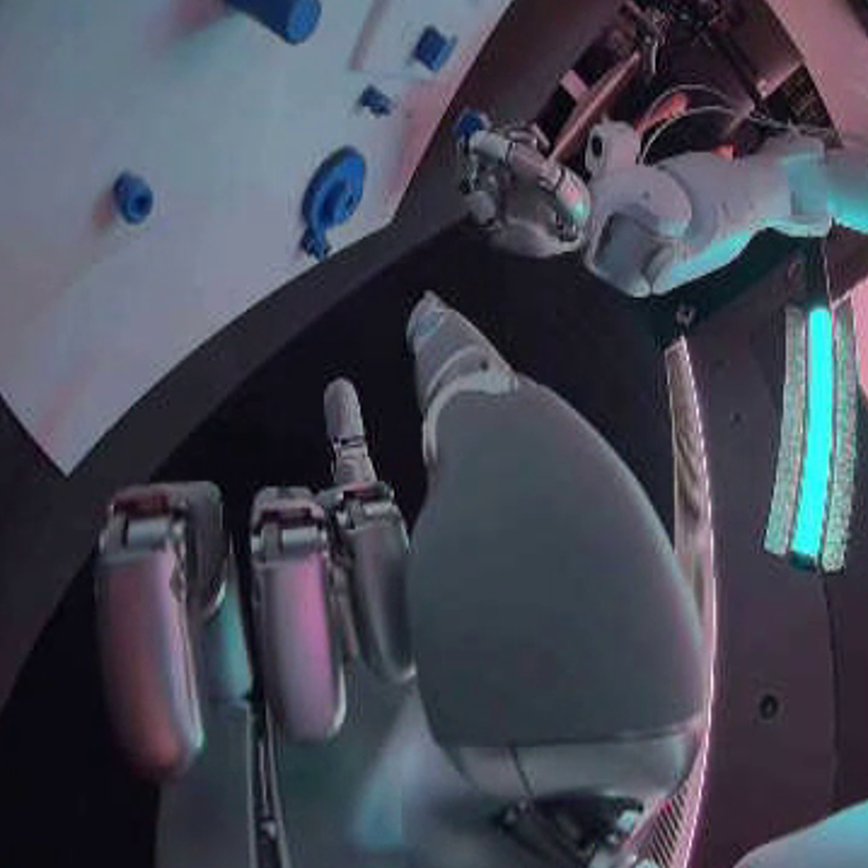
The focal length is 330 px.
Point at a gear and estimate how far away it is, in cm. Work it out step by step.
Pixel: (332, 199)
Endpoints: (304, 246), (357, 153)
Size in the image = sqrt((357 - 304)^2 + (246 - 153)^2) = 107 px
True size ≈ 7.4 cm
Distance from the camera = focal length * true size / size in the image = 330 * 7.4 / 107 = 22.8 cm
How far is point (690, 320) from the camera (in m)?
2.03
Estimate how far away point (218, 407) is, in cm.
30.6
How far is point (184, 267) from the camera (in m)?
0.14
